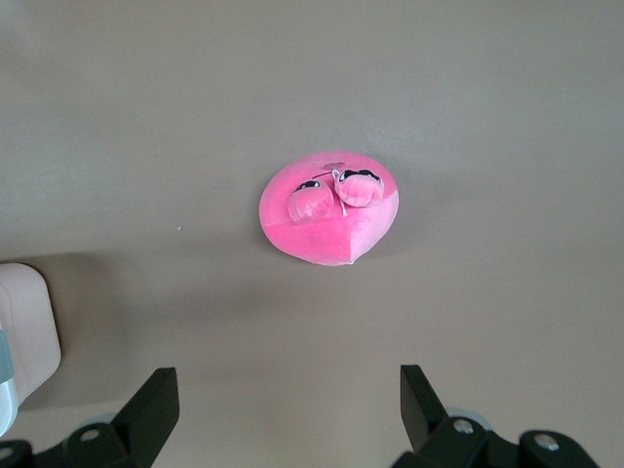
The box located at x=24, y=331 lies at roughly 0.53 m from the camera.
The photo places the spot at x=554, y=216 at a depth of 0.59 m.
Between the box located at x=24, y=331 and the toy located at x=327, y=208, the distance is 0.47 m.
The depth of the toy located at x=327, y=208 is 0.40 m.
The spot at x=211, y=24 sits 0.55 m from the camera.
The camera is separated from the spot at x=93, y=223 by 0.59 m.
